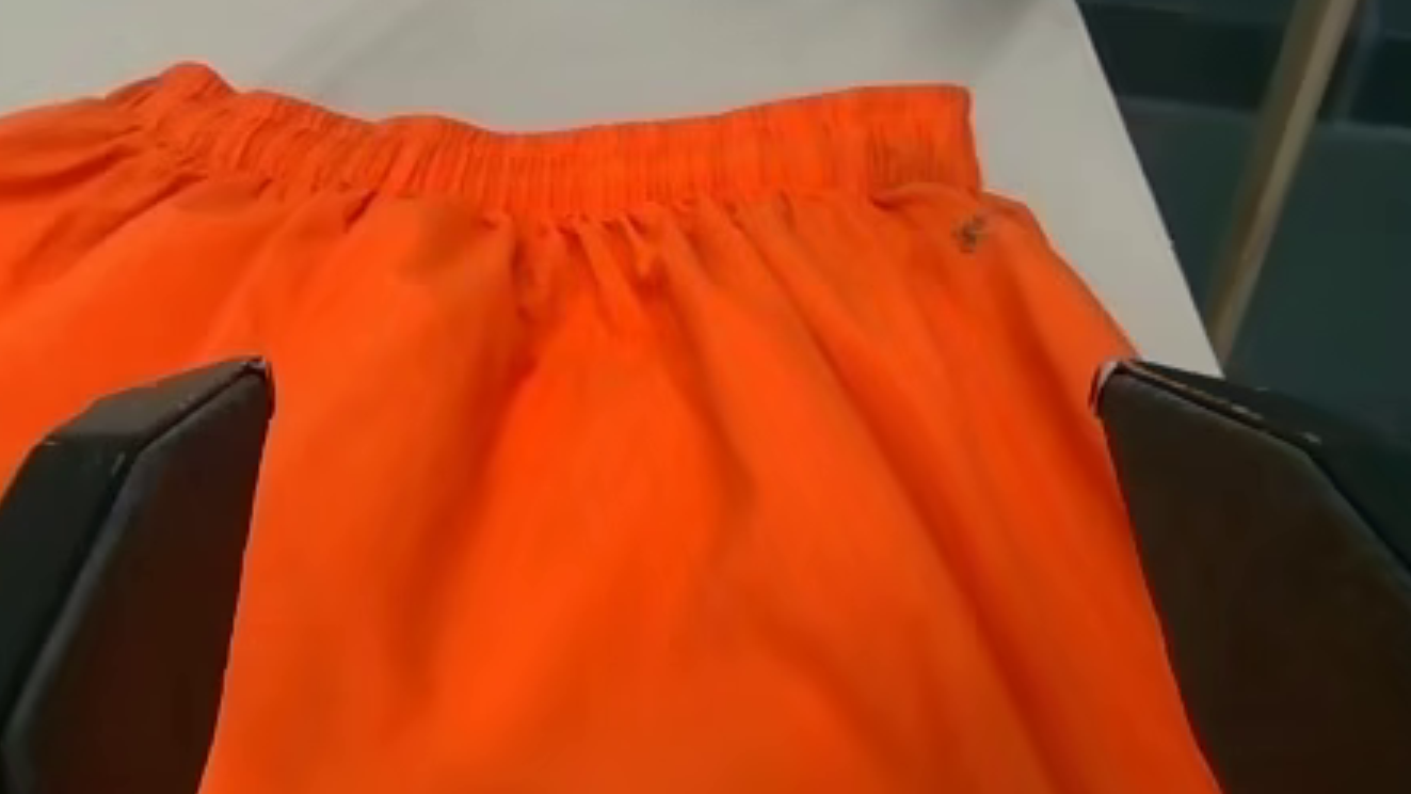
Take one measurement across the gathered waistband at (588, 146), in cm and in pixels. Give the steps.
Physical span ≈ 19.8 cm
Edge pixels: (160, 134), (972, 158)
Apparent span = √((972 - 160)² + (158 - 134)²) = 812 px
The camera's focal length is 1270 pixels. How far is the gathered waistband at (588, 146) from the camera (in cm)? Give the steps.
Distance from the camera = focal length × physical span / apparent span = 1270 × 19.8 / 812 = 31.0 cm
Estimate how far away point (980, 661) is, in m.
0.19
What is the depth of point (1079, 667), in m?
0.19
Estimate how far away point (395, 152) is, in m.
0.31
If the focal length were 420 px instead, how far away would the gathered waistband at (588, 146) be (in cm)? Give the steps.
Distance from the camera = focal length × physical span / apparent span = 420 × 19.8 / 812 = 10.2 cm
